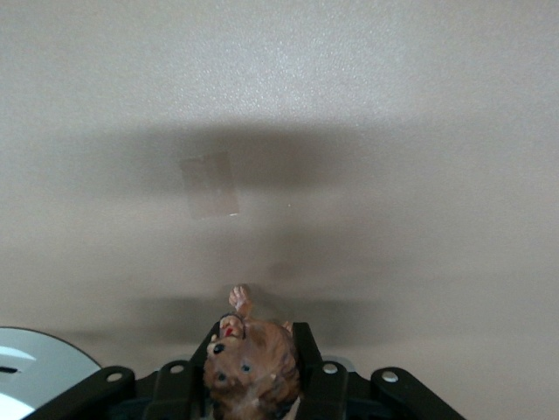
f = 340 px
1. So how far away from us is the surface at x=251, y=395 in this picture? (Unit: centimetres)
10.2
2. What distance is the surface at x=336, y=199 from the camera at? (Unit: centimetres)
15.8
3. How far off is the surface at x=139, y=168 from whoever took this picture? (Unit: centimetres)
15.3
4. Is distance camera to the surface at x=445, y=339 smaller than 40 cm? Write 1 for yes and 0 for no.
1
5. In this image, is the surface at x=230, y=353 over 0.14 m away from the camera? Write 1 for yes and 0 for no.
0
